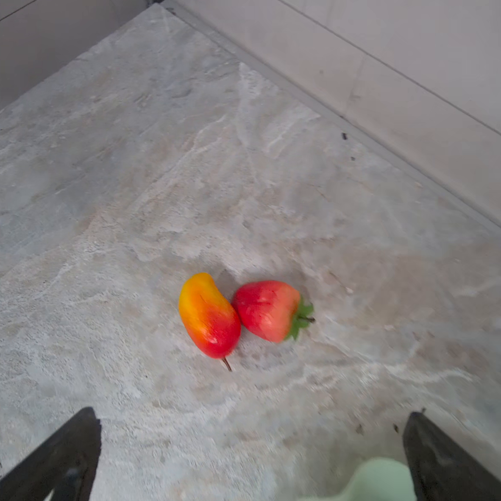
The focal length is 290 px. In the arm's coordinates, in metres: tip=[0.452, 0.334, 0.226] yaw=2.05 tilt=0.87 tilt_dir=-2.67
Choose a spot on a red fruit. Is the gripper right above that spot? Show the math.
Red fruit: at (273, 313)
Where the gripper would land: (255, 401)
Error right in the image ≈ 0.016 m
Error up in the image ≈ 0.070 m
Image right, in the arm's axes = (cos(yaw), sin(yaw)) = (cos(2.05), sin(2.05)) = (-0.461, 0.887)
Image up, in the arm's axes = (-sin(yaw), cos(yaw)) = (-0.887, -0.461)
Move = error right * image right + error up * image up = 0.016 * (-0.461, 0.887) + 0.070 * (-0.887, -0.461) = (-0.069, -0.018) m
New position = tip + move = (0.452, 0.334) + (-0.069, -0.018) = (0.383, 0.316) m
Distance to move = sqrt((-0.069)^2 + (-0.018)^2) = 0.071 m
Lined up (within 0.02 m)? 0.071 >= 0.02, so no
